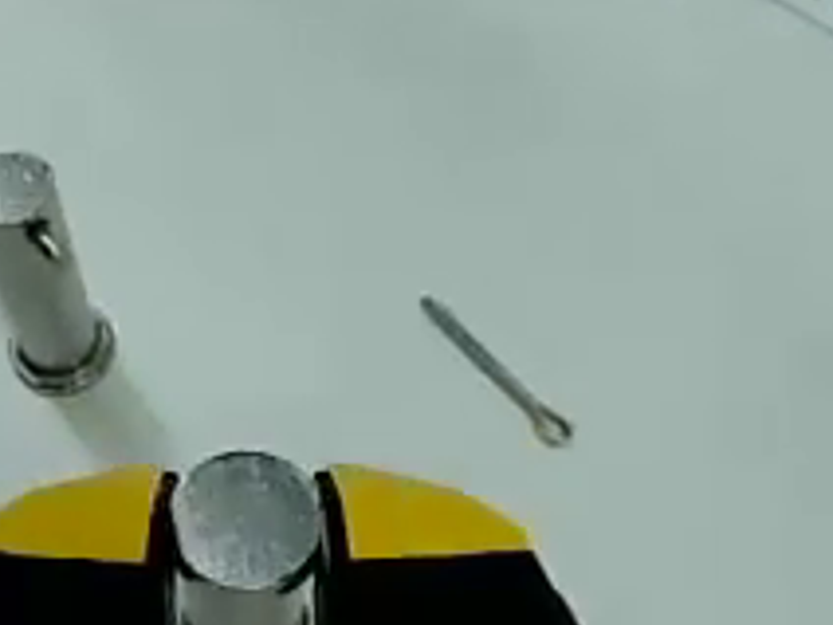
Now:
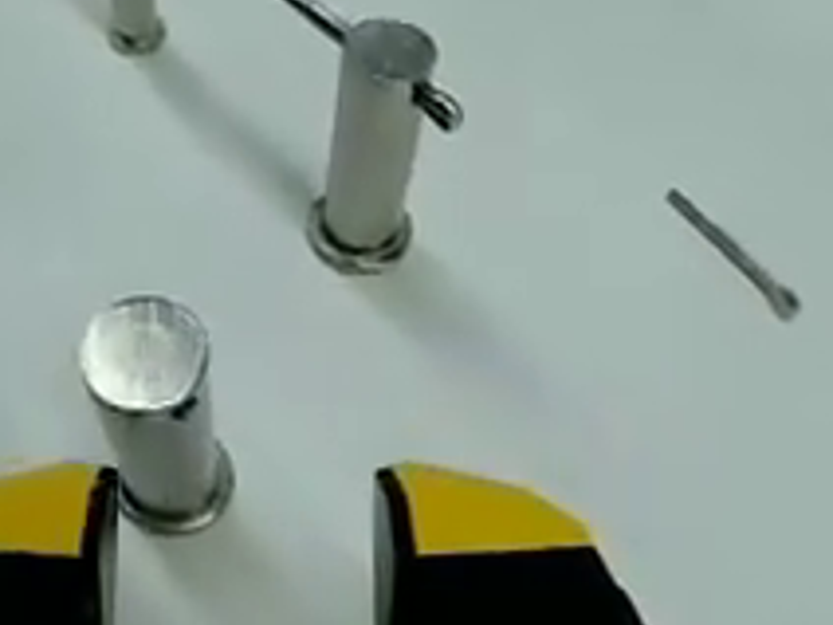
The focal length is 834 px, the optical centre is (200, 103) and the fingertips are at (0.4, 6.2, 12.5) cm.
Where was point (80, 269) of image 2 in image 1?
out of view
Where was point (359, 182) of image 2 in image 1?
[26, 309]
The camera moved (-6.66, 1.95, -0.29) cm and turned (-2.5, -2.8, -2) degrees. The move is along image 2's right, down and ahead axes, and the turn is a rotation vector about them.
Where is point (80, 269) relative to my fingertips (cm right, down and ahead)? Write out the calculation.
Same point in image 1: out of view, so can't triangulate
Depth by eye ≈ 20.5 cm
Right of the camera = (x - centre x) × depth / focal length = (80 - 200) × 20.5 / 834 = -2.9 cm
Down from the camera = (y - centre y) × depth / focal length = (269 - 103) × 20.5 / 834 = 4.1 cm
Offset = (right, down, depth) - fingertips = (-2.9, 4.1, 20.5) - (0.4, 6.2, 12.5) = (-3.3, -2.1, 8.0) cm
Between the fingers? no
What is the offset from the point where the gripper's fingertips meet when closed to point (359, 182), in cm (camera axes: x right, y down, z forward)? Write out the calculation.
Same point in image 1: (26, 309)
Lens distortion: small
Corrected for the turn = (26, 309) rotated by (2.5, 2.8, 2) degrees = (63, 264)
Disparity in x = 63 - 359 = -296 px
Pixels from centre = 63 - 200 = -137 px
Depth = (focal length × move right - pixels from centre × move ahead) / disparity = (834 × (-6.66) - (-137) × (-0.29)) / (-296) = (-5554.44 - 39.73) / (-296) = -5594.17 / (-296) = 18.9 cm
Right of the camera = (x - centre x) × depth / focal length = (359 - 200) × 18.9 / 834 = 3.6 cm
Down from the camera = (y - centre y) × depth / focal length = (182 - 103) × 18.9 / 834 = 1.8 cm
Offset = (right, down, depth) - fingertips = (3.6, 1.8, 18.9) - (0.4, 6.2, 12.5) = (3.2, -4.4, 6.4) cm
Between the fingers? no
